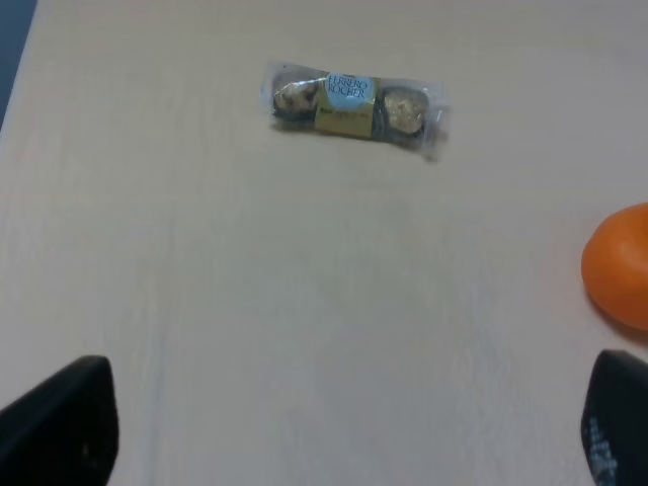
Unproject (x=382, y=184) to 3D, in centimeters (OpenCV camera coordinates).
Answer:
(4.2, -3.9, 43.4)

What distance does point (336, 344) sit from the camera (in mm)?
371

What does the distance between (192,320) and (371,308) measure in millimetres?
110

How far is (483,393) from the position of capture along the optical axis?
35.5cm

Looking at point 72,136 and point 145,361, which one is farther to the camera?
point 72,136

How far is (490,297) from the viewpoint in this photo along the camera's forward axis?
38.7cm

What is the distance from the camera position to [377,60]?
0.50 meters

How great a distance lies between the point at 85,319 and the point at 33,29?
28.2 centimetres

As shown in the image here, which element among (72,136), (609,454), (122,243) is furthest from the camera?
(72,136)

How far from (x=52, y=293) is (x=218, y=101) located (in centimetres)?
18.7

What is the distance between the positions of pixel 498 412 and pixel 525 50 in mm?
301

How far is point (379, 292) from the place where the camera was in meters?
0.39

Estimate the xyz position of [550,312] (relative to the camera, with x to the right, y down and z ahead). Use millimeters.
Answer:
(140, 45, 381)

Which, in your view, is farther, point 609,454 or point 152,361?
point 152,361

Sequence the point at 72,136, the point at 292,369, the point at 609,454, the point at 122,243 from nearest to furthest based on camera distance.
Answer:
the point at 609,454 → the point at 292,369 → the point at 122,243 → the point at 72,136

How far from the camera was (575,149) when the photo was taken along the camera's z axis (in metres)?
0.45

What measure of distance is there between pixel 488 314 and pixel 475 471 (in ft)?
0.31

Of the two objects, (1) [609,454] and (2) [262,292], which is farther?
(2) [262,292]

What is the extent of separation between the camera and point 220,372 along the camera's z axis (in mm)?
362

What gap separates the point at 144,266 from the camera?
0.40m

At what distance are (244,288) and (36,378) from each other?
0.13m

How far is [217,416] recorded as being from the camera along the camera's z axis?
13.72 inches

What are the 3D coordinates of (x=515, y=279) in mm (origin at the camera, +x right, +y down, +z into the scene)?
(123, 25, 393)
